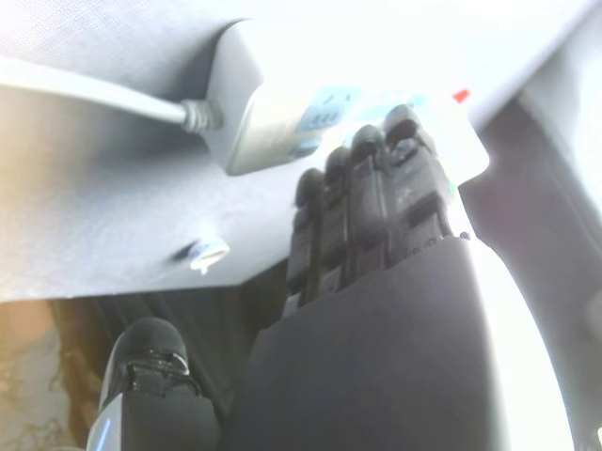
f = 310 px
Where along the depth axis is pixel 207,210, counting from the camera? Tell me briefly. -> From the lens, pixel 207,210 is about 27.3 centimetres away.
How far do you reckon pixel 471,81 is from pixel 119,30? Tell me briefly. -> Pixel 471,81 and pixel 119,30 sit about 34.4 centimetres from each other.
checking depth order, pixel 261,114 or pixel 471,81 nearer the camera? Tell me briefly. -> Looking at pixel 261,114 and pixel 471,81, the camera sits closer to pixel 261,114.
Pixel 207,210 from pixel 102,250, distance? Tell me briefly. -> The direct distance between pixel 207,210 and pixel 102,250 works out to 8.3 centimetres.
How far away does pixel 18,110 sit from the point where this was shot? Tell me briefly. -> Seen from the camera, pixel 18,110 lies at a depth of 10.6 centimetres.
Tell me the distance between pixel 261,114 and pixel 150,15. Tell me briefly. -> Pixel 150,15 lies at a distance from pixel 261,114 of about 4.8 centimetres.
